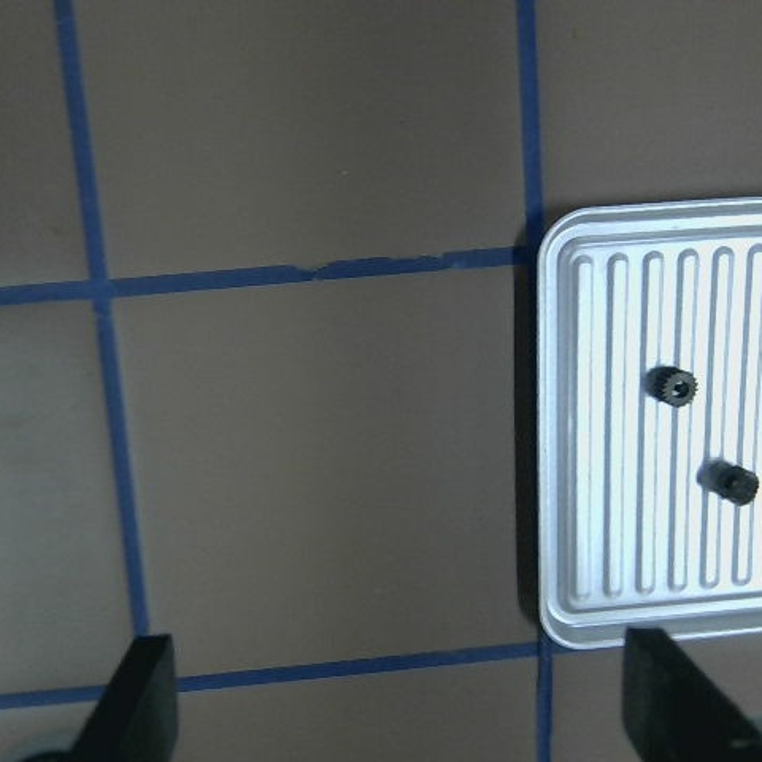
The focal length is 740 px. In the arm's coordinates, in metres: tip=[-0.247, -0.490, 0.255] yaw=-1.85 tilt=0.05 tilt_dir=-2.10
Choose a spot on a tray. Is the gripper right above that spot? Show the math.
Tray: pixel (715, 292)
Where the gripper would land: (339, 424)
Offset right in the image ≈ 0.216 m
Offset up in the image ≈ 0.071 m
Image right, in the arm's axes = (cos(yaw), sin(yaw)) = (cos(-1.85), sin(-1.85)) = (-0.276, -0.961)
Image up, in the arm's axes = (-sin(yaw), cos(yaw)) = (0.961, -0.276)
Move = offset right × image right + offset up × image up = 0.216 × (-0.276, -0.961) + 0.071 × (0.961, -0.276) = (0.009, -0.227) m
New position = tip + move = (-0.247, -0.490) + (0.009, -0.227) = (-0.238, -0.717) m
Distance to move = √(0.009² + (-0.227)²) = 0.227 m
Lined up (within 0.02 m)? 0.227 ≥ 0.02, so no
